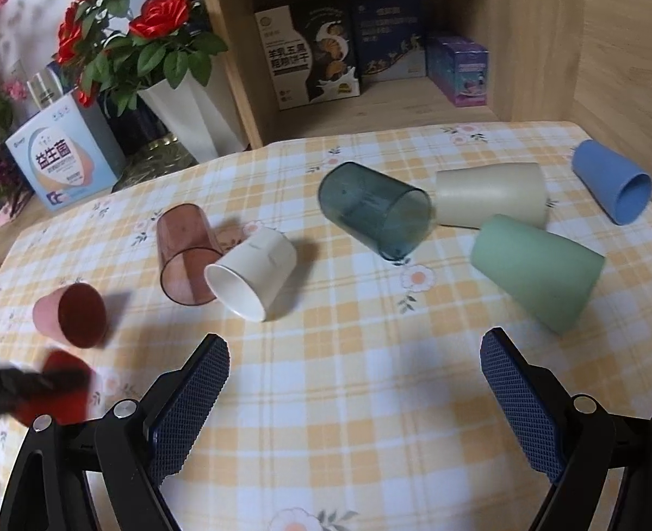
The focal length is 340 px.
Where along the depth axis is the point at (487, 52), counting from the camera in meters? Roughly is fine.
0.45 meters
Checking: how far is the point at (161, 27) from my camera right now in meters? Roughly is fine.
0.28 meters
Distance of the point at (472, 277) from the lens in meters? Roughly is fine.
0.28 meters
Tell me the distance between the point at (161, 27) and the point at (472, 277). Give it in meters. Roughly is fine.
0.43 meters
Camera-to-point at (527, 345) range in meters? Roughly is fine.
0.23 meters
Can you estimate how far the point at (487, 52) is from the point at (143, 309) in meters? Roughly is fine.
0.65 meters
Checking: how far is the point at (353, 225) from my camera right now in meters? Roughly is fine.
0.30 meters
